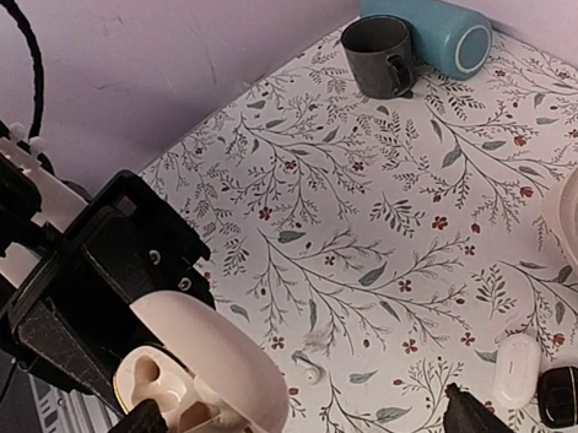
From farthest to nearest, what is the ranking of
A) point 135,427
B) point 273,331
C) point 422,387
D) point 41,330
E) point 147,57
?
point 147,57
point 273,331
point 422,387
point 41,330
point 135,427

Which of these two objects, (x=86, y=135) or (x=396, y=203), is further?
(x=86, y=135)

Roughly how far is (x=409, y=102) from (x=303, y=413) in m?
0.405

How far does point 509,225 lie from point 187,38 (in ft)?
1.793

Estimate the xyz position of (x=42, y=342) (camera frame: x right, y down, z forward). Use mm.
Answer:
(-92, 47, 133)

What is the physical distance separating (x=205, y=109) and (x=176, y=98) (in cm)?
6.3

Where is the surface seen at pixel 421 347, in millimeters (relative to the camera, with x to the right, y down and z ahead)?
(122, 122, 363)

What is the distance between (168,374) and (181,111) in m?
0.659

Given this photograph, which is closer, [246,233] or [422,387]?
[422,387]

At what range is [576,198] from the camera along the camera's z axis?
366mm

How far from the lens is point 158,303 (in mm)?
103

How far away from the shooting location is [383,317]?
15.44 inches

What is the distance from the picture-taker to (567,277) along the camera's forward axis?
1.119 feet

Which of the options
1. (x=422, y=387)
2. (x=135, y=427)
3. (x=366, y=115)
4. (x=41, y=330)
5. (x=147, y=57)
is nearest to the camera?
(x=135, y=427)

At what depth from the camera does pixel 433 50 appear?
1.601ft

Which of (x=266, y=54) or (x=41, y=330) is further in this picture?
(x=266, y=54)

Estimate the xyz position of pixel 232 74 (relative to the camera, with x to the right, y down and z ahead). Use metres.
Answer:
(-0.101, -0.253, 0.713)

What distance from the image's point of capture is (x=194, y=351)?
9.2 centimetres

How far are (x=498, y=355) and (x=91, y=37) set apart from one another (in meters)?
0.651

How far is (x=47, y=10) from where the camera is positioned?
47.4 centimetres

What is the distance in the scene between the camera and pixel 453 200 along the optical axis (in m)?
0.432

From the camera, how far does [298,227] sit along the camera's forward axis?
0.484 metres

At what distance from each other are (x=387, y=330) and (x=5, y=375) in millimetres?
559
